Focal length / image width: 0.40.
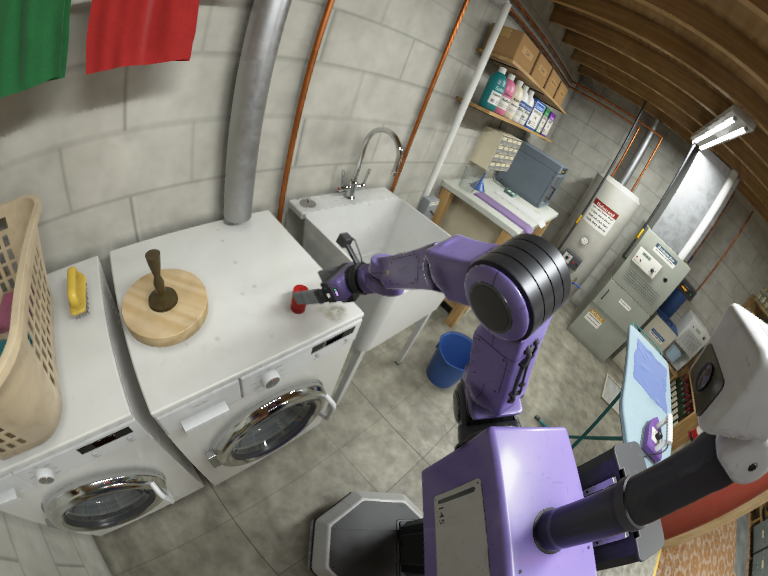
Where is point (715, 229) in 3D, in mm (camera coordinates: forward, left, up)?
(1752, -3339, 589)

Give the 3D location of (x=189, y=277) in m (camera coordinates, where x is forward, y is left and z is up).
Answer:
(0.683, 0.500, 0.027)

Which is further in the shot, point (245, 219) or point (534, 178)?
point (534, 178)

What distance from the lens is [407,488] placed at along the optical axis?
49.72 inches

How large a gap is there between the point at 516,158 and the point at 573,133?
1.21 meters

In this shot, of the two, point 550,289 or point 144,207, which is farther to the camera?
point 144,207

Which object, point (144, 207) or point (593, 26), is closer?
point (144, 207)

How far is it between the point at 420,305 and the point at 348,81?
0.90 m

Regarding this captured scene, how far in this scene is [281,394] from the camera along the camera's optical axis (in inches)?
30.63

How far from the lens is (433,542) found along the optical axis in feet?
1.28

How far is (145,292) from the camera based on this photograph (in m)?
0.60

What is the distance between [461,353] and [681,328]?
2638 millimetres

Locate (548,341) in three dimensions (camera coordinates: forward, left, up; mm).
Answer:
(2467, -1478, -481)

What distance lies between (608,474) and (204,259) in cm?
104.9

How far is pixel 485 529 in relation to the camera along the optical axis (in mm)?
296

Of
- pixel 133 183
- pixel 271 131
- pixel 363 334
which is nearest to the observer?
pixel 133 183

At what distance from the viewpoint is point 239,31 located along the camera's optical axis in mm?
563

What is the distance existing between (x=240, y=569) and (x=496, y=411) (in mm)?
1246

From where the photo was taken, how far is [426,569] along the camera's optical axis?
0.37 m

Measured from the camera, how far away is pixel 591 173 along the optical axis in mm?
2610

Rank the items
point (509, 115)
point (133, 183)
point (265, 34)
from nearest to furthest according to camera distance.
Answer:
1. point (265, 34)
2. point (133, 183)
3. point (509, 115)

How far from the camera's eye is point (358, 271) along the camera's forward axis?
0.61 metres

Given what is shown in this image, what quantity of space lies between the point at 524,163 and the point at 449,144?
3.614ft
